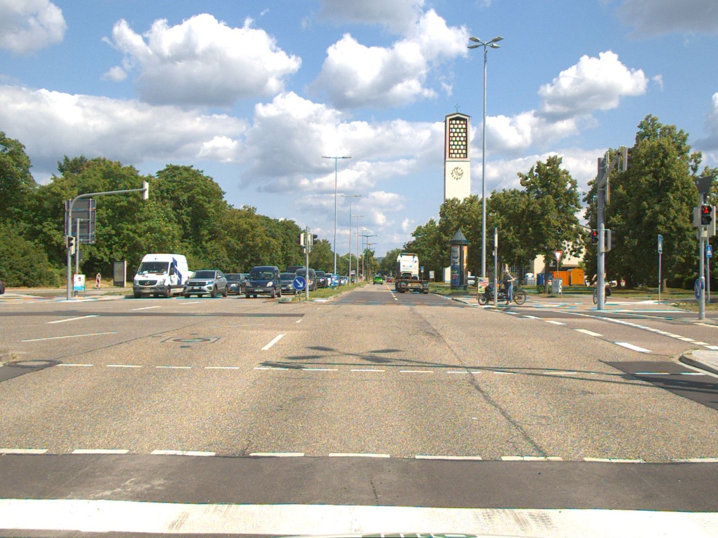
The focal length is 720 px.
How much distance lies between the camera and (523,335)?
15.5m

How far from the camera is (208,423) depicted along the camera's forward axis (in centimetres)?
704

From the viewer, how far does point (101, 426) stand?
22.0 ft

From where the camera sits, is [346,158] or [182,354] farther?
[346,158]

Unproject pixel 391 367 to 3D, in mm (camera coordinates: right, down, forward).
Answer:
(483, 1395, 10792)

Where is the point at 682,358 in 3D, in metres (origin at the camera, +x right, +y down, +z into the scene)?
(5.36, 1.42, 11.86)

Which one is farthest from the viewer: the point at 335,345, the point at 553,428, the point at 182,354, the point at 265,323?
the point at 265,323

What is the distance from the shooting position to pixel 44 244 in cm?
6309

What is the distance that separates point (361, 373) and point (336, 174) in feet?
160

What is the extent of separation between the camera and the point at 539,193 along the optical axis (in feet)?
179

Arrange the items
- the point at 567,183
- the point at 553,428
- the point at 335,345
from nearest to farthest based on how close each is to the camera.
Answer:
1. the point at 553,428
2. the point at 335,345
3. the point at 567,183

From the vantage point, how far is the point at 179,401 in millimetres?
8015

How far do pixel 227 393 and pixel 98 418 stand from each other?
67.6 inches

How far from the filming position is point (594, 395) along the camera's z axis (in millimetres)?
8651

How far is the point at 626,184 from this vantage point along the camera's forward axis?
56077mm

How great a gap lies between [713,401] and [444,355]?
188 inches

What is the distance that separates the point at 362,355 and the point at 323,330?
4.42 meters

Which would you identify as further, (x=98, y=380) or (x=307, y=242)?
(x=307, y=242)

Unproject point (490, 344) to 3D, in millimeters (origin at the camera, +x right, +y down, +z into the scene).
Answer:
(2551, 1403, 13997)

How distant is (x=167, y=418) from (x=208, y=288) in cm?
3444

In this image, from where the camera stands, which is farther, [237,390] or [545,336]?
[545,336]

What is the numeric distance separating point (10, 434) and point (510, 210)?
165ft

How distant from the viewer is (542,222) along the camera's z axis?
170ft
